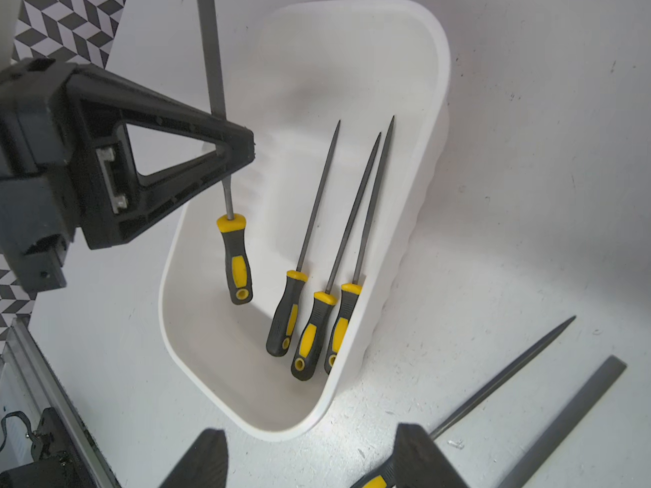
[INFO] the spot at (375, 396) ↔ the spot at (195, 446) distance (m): 0.17
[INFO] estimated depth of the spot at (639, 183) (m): 0.19
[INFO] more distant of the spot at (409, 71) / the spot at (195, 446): spot at (409, 71)
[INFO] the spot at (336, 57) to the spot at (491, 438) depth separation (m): 0.06
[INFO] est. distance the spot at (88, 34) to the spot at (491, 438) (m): 0.68
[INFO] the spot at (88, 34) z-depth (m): 0.48
